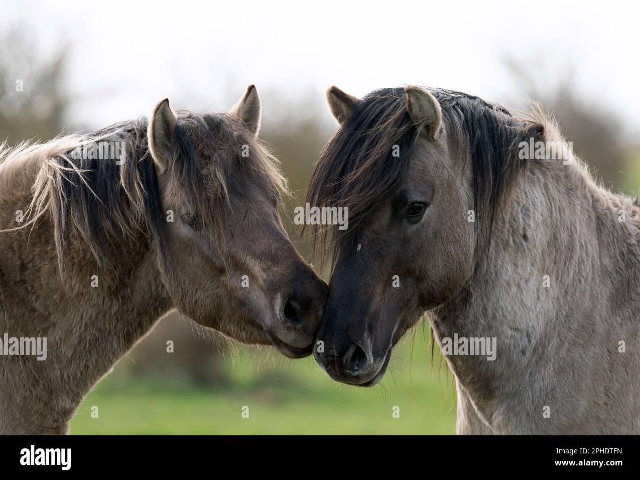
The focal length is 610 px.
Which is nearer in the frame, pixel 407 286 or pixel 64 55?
pixel 407 286

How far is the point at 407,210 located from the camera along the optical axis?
4284 millimetres

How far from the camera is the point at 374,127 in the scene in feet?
15.0

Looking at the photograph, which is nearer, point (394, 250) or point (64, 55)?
point (394, 250)

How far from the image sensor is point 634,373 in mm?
4359

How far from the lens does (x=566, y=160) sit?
4.84 meters

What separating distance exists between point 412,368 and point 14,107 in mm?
18371

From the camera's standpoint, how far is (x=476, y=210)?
4.44m

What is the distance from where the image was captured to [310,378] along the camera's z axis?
25.0 m

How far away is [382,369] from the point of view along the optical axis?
4276mm

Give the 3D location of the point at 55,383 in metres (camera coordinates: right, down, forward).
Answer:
(-1.91, 1.03, 4.41)

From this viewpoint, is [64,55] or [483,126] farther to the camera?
[64,55]

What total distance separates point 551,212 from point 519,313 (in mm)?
817

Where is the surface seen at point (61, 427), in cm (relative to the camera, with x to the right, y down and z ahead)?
(-189, 137, 446)

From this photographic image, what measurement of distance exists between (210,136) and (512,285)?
2.49 meters

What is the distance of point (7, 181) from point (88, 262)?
93 centimetres

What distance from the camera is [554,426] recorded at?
4297 mm

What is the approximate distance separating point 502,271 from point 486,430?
1.36 metres

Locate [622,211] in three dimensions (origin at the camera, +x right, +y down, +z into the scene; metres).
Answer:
(2.48, -0.24, 5.00)

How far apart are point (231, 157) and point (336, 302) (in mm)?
1372

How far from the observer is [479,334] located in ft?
14.6
